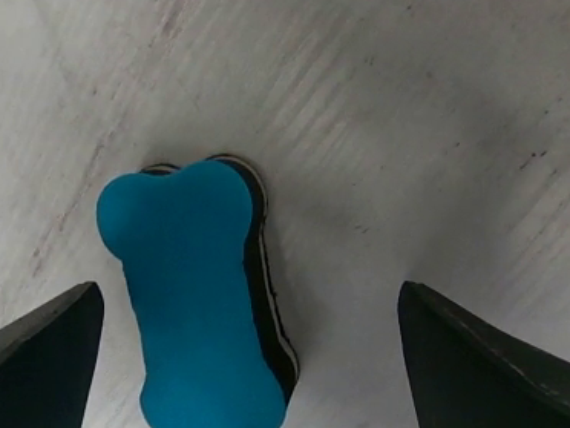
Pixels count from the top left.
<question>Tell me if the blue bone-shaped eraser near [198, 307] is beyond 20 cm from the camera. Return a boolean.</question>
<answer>False</answer>
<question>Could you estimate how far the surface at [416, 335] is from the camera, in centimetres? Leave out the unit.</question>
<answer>13</answer>
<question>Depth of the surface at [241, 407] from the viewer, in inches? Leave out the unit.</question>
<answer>6</answer>
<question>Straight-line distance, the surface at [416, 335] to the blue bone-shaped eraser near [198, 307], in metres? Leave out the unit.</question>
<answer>0.05</answer>
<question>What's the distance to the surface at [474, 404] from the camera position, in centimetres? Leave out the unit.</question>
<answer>10</answer>
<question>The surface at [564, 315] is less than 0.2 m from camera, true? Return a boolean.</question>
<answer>True</answer>
